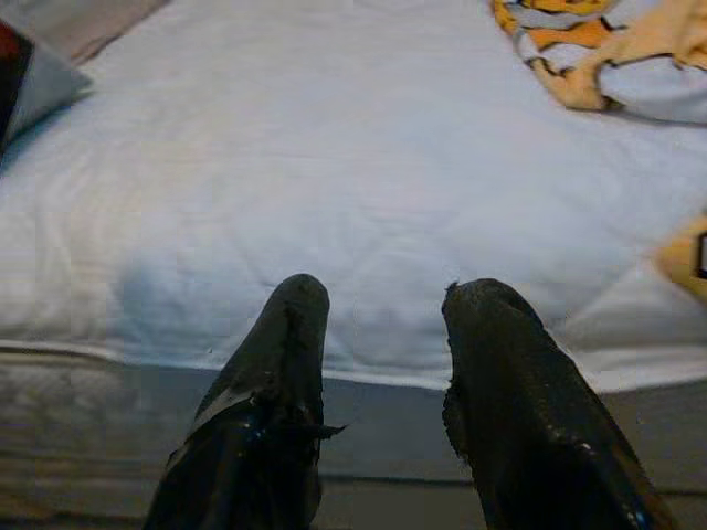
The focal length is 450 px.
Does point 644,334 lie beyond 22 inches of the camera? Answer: no
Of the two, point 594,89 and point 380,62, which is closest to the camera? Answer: point 594,89
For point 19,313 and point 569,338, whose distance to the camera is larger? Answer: point 19,313
